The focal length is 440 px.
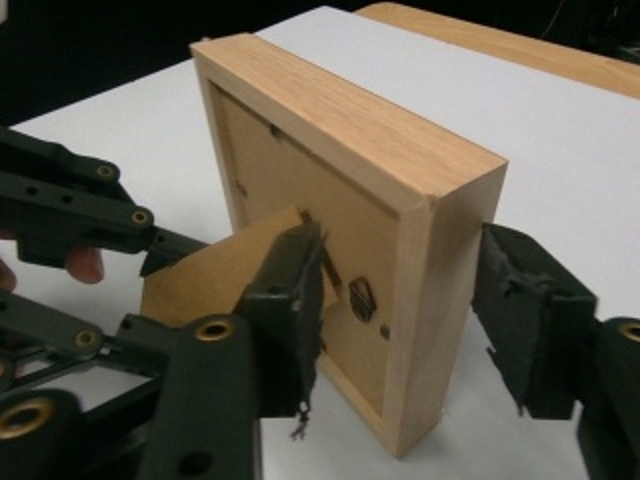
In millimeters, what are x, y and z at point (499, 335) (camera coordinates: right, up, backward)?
(37, -19, -86)

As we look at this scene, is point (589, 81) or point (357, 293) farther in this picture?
point (589, 81)

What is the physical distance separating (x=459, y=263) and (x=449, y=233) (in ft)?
0.041

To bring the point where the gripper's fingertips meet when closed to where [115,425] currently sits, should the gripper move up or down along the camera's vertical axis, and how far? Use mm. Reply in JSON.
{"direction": "down", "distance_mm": 18}

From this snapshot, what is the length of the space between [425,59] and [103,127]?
0.291 metres

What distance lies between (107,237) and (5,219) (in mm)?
30

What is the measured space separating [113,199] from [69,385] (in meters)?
0.098

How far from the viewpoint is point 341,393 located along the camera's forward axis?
17.8 cm

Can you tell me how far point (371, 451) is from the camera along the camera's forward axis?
0.164 meters

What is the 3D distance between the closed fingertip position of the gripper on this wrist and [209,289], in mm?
73

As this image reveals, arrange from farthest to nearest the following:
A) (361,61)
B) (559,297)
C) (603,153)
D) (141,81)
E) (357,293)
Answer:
(141,81) → (361,61) → (603,153) → (357,293) → (559,297)

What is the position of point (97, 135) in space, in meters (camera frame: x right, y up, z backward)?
(-0.186, 0.088, -0.380)

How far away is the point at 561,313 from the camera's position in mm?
67

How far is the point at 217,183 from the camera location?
0.999 feet

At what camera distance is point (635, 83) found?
13.62 inches

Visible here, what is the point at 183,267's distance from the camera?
0.161 meters

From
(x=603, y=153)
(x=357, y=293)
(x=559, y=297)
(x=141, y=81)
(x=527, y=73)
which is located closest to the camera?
(x=559, y=297)

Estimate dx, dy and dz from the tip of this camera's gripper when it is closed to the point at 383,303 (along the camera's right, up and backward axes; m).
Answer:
(0.001, -0.010, -0.018)

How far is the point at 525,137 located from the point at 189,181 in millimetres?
234

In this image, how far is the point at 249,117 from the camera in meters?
0.151

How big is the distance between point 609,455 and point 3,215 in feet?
0.581

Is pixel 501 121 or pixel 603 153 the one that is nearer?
pixel 603 153

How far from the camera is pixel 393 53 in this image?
0.410 meters

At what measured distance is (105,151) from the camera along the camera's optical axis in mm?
358

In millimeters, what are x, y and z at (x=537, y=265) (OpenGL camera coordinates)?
(40, -5, -77)

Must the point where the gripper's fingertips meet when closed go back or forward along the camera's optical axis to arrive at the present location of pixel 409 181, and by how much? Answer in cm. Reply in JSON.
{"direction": "back", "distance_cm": 3.0}
